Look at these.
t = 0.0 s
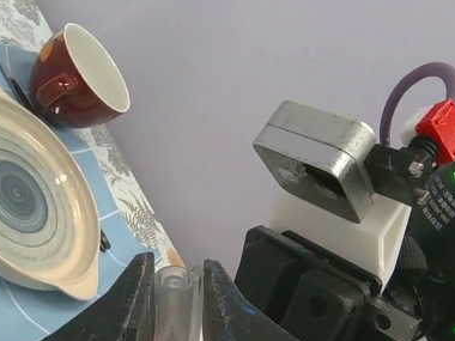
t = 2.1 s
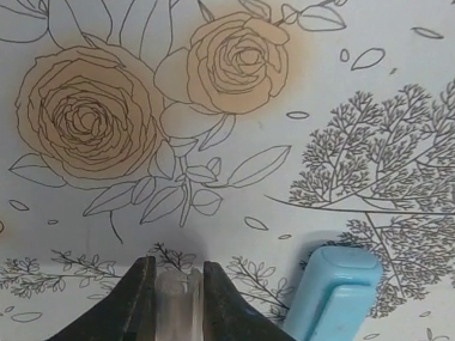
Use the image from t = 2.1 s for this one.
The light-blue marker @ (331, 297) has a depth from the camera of 14.6 centimetres.
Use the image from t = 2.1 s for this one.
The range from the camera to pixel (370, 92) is 13.1 centimetres.
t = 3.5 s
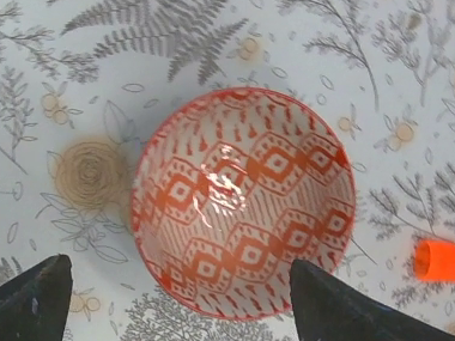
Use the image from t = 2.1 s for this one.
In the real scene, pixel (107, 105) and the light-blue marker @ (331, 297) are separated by 8.8 centimetres, point to point.
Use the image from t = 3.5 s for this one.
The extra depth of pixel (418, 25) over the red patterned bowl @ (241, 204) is 4.3 centimetres.
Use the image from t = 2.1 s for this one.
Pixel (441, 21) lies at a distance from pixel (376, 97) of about 2.3 centimetres.
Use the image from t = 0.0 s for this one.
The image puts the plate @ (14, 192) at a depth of 39.8 centimetres.
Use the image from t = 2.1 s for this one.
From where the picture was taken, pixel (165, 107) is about 12.5 centimetres away.
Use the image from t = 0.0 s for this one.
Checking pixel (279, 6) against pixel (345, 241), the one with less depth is pixel (345, 241).
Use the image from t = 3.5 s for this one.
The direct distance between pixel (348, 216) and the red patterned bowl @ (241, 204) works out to 6.3 centimetres.
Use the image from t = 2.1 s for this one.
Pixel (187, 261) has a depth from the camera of 15.2 centimetres.
